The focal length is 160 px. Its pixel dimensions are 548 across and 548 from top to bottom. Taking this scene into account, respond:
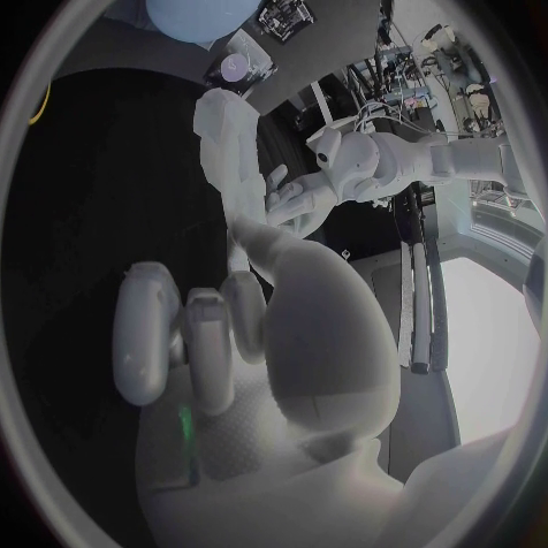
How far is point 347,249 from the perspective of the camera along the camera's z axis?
2.81 metres

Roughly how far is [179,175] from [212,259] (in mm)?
320

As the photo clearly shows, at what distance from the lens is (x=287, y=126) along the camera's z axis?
199.9 cm

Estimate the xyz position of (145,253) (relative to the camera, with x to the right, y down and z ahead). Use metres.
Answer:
(-0.402, -0.051, 0.384)

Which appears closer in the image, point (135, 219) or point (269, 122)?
point (135, 219)

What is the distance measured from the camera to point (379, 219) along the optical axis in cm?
232.1

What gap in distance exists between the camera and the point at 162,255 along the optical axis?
1.432 feet

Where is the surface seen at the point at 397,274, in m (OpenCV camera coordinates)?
(1.901, 0.008, 1.947)

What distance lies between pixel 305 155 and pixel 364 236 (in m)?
1.60

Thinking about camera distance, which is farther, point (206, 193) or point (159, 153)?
point (206, 193)

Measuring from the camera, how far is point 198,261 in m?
0.56

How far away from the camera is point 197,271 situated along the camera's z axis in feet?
1.82

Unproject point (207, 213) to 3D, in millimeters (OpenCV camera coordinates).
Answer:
(-294, -216, 633)

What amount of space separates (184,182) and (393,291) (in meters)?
2.40

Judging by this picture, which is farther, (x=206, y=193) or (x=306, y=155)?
(x=306, y=155)

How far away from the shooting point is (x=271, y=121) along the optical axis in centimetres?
146.8

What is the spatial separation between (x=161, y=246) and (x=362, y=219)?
2921mm

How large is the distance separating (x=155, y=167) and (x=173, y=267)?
0.31 metres

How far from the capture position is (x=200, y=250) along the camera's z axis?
58.0cm

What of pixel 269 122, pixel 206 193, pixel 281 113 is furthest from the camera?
pixel 281 113

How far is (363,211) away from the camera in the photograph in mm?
2409

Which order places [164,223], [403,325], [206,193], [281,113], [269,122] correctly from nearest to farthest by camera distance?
[403,325]
[164,223]
[206,193]
[269,122]
[281,113]

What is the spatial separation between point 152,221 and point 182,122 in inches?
17.12
